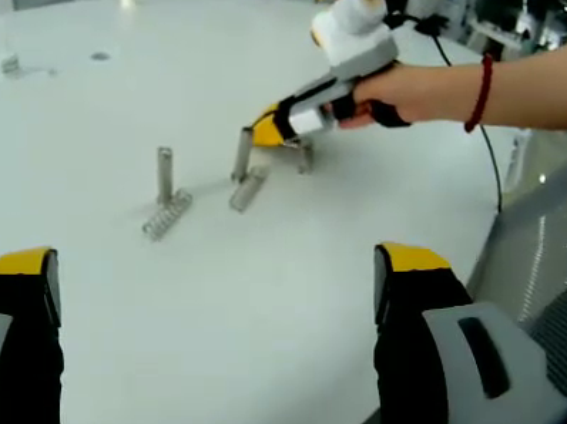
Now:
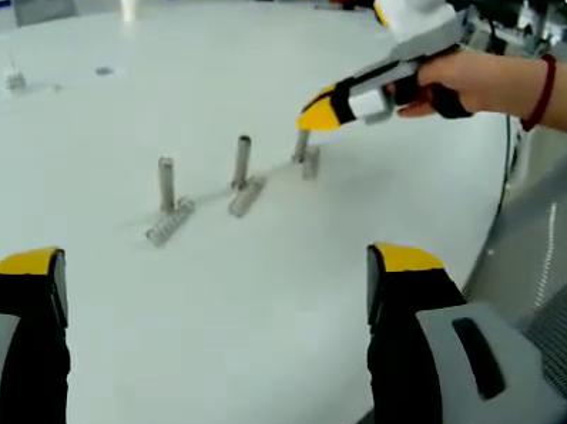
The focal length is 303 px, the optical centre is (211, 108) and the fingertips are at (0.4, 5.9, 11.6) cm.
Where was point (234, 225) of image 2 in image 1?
[233, 219]
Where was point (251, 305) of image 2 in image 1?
[251, 304]
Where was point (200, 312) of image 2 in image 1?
[199, 310]
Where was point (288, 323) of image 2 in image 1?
[290, 323]
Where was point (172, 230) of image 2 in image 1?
[170, 223]
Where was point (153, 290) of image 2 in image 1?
[150, 287]
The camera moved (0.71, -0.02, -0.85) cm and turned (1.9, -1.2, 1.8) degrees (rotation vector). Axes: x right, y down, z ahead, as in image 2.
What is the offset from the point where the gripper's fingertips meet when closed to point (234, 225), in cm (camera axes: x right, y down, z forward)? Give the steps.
Same point in image 1: (233, 219)
Lens distortion: small
Corrected for the turn = (233, 219) rotated by (-1.9, 1.2, -1.8) degrees = (243, 230)
Parallax in x = 243 − 234 = 9 px, too small to triangulate
Depth by eye ≈ 25.4 cm
Right of the camera ≈ 2.1 cm
Down from the camera ≈ 10.4 cm
Offset = (right, down, depth) − fingertips = (2.1, 10.4, 25.4) − (0.4, 5.9, 11.6) = (1.7, 4.5, 13.8) cm
Would closing now pinch that exact spot? no
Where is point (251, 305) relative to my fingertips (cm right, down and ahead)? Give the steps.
Same point in image 1: (251, 304)
Lens distortion: too large to triangulate
Depth by eye ≈ 18.5 cm
Right of the camera ≈ 2.9 cm
Down from the camera ≈ 14.4 cm
Offset = (right, down, depth) − fingertips = (2.9, 14.4, 18.5) − (0.4, 5.9, 11.6) = (2.5, 8.5, 6.9) cm
Would closing now pinch that exact spot? no
